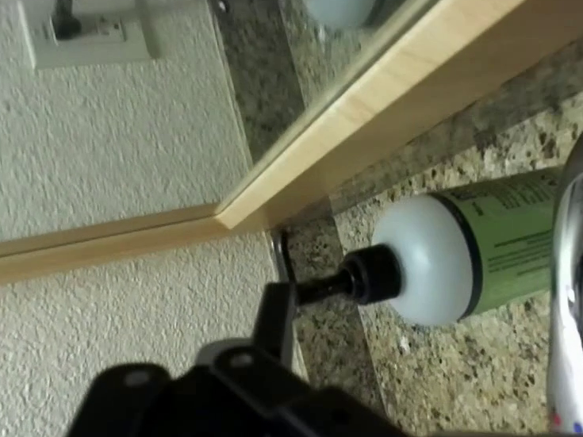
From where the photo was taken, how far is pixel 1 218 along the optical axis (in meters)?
0.57

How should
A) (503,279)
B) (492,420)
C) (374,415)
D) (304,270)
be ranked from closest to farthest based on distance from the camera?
1. (374,415)
2. (503,279)
3. (492,420)
4. (304,270)

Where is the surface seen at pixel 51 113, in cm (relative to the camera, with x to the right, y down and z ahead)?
(-23.2, -10.2, 59.7)

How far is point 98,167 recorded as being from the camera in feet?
1.98

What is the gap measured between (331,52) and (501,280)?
37.1 centimetres

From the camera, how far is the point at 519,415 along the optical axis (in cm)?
40.7

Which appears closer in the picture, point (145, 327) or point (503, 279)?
point (503, 279)

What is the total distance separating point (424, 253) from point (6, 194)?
1.480ft

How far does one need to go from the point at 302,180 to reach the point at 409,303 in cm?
12.4

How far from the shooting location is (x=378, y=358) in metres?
0.61

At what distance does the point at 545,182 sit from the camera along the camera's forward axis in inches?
11.46

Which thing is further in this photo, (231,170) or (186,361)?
(231,170)

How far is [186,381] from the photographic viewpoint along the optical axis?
0.12 meters

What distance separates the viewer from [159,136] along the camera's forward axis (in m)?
0.63

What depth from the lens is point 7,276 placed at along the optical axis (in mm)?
513

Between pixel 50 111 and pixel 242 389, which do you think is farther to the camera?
pixel 50 111

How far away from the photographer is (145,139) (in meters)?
0.62

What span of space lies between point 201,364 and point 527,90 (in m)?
0.22

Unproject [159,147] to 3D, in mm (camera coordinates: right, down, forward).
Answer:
(-136, -73, 624)

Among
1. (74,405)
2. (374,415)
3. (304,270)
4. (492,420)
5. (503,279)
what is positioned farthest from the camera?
(304,270)

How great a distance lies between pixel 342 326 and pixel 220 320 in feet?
0.42

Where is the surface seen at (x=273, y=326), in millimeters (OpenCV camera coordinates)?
(-4, 24, 131)
